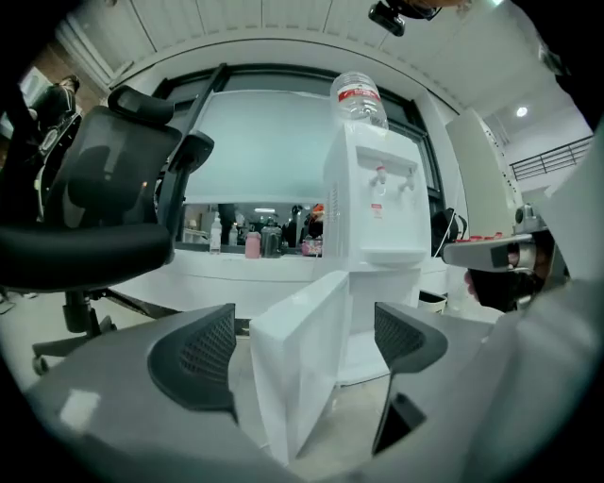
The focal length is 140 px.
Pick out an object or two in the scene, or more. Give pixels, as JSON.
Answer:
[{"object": "door", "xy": [297, 368]}, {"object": "bottle", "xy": [359, 95]}]

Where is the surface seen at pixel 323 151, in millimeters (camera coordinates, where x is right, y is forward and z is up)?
(157, 1068, 718)

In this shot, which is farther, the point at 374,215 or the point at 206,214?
the point at 206,214

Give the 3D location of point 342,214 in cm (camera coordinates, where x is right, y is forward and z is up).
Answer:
(10.5, 38.5, 6.5)

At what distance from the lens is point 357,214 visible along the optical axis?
1.106 feet

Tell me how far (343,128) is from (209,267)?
75.9 cm

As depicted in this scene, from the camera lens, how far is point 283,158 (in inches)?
39.91

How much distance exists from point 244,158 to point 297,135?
0.474 meters

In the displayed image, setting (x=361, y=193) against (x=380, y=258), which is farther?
(x=361, y=193)

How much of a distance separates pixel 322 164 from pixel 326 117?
1.778 feet

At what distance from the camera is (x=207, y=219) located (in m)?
0.954

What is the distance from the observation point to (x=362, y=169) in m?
0.375

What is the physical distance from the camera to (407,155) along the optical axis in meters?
0.365

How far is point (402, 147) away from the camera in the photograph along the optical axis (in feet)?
1.194

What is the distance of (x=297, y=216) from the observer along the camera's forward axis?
103.8 centimetres

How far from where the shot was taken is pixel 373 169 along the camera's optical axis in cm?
38.1

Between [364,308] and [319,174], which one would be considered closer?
[364,308]

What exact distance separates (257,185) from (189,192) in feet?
1.775
